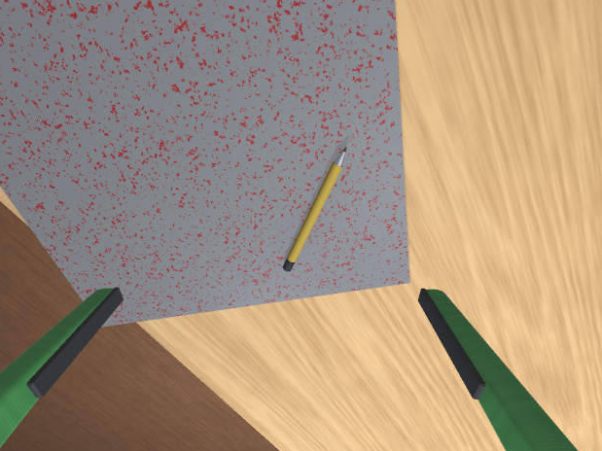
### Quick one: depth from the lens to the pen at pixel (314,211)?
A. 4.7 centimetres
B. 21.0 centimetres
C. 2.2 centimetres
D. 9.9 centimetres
B

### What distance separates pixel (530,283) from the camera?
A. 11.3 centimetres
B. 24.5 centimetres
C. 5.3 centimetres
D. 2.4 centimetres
B

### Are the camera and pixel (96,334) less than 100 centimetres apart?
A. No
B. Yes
A

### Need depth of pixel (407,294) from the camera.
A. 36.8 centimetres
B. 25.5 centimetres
B

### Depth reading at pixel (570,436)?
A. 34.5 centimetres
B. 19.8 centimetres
A

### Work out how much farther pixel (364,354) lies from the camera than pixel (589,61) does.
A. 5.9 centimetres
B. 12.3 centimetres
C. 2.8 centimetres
B

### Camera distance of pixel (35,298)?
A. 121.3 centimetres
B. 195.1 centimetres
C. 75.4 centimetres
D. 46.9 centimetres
A

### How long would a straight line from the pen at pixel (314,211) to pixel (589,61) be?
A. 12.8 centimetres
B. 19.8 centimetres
B

